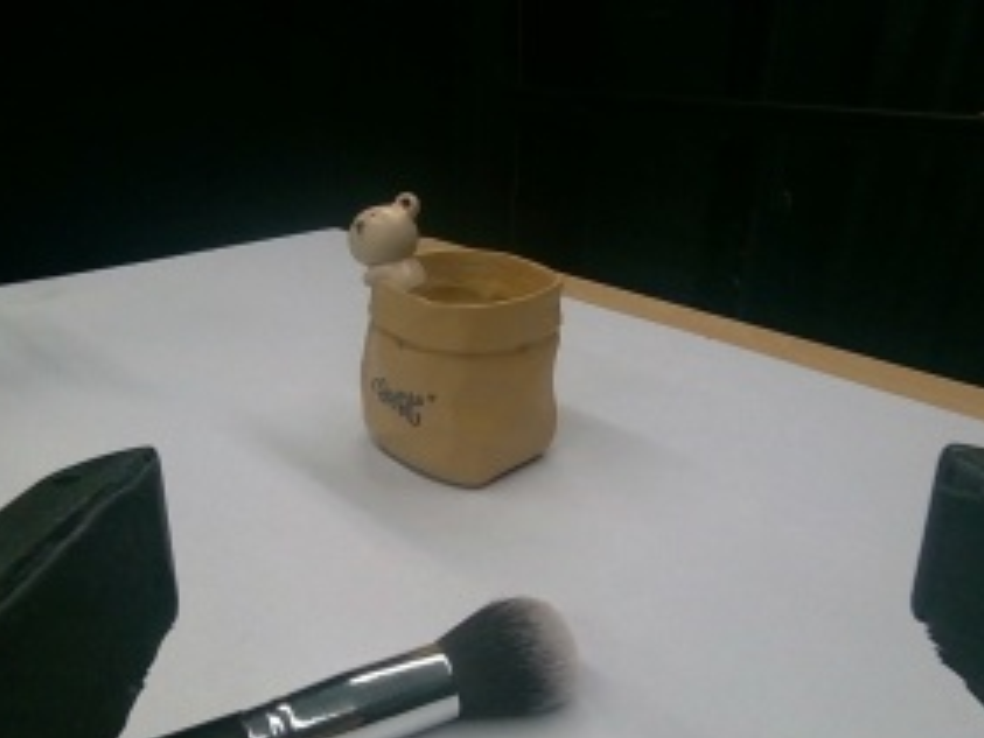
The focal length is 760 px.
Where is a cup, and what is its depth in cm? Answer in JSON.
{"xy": [460, 362], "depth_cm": 28.0}
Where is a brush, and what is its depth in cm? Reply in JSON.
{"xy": [341, 711], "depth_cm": 18.2}
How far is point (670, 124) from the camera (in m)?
1.260
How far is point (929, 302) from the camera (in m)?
1.914
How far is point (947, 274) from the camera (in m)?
1.872
